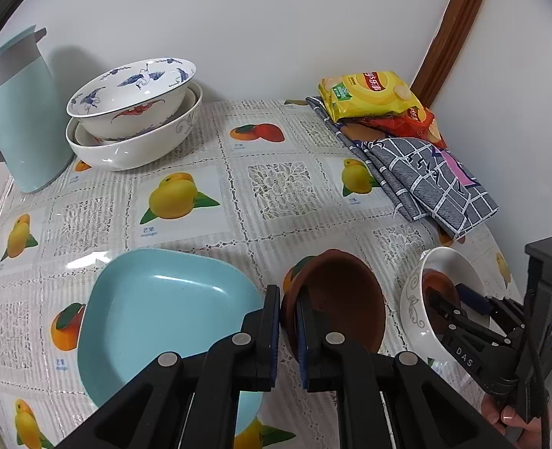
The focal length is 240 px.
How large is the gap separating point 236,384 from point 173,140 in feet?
0.85

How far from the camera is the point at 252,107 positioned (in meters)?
0.39

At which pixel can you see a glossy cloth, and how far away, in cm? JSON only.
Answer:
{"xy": [278, 188], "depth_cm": 28.5}

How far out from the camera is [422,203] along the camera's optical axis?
273 mm

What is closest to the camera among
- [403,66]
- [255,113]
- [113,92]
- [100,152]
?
[100,152]

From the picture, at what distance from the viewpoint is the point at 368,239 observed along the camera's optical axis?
0.27 m

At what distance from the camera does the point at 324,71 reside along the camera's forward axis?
0.42 metres

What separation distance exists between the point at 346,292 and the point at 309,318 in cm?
5.3

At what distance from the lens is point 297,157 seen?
0.32 m

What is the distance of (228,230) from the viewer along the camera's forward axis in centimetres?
23.9

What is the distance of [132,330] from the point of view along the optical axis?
154mm

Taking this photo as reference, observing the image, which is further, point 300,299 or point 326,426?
point 326,426

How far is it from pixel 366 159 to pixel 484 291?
0.25 meters

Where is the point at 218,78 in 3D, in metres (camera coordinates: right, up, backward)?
(-0.106, 0.264, -0.364)

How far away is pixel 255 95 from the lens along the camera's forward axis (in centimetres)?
41.9

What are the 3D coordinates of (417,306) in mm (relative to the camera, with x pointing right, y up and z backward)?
(121, -70, -169)

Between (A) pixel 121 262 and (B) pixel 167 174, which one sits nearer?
(A) pixel 121 262

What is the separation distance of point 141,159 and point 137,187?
36mm
